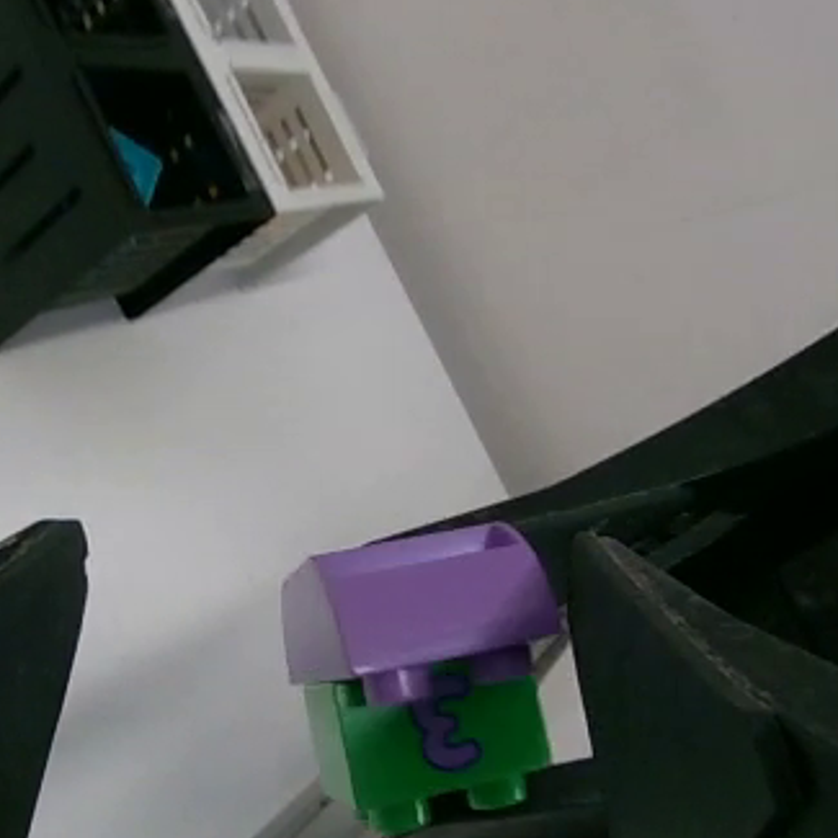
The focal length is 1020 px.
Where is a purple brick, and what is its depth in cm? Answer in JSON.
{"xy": [375, 614], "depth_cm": 14.2}
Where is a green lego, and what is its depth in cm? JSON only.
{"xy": [473, 743], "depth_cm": 15.2}
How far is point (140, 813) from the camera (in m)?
0.487
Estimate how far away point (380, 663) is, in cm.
13.8
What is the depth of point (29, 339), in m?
0.544
